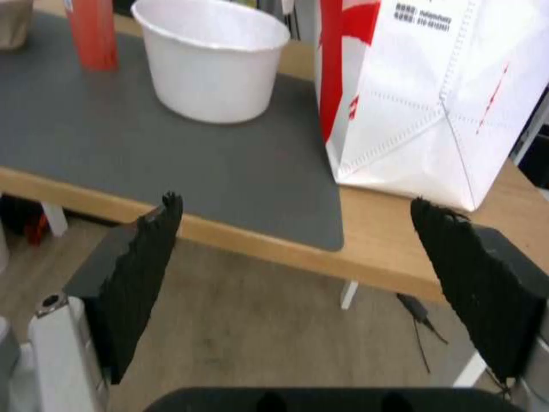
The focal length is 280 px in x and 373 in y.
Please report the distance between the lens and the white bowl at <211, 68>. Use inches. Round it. 14 in.
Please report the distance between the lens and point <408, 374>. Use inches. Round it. 43 in.
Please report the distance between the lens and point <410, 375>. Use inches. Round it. 43 in.
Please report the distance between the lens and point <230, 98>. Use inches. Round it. 15 in.
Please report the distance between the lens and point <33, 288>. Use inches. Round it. 42 in.
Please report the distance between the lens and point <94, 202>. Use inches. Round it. 11 in.
